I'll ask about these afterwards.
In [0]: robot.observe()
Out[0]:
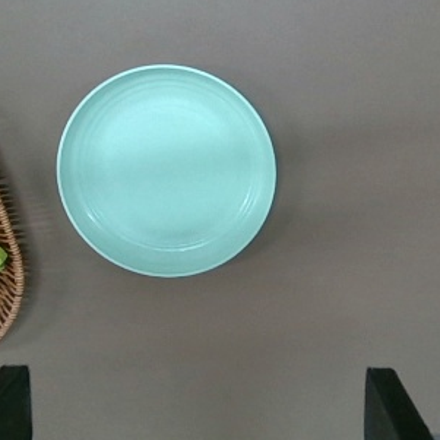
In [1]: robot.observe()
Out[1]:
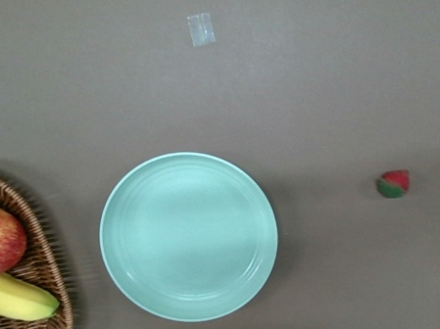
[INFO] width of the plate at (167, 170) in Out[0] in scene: 19.8 cm
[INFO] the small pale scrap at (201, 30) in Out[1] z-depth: 39.7 cm
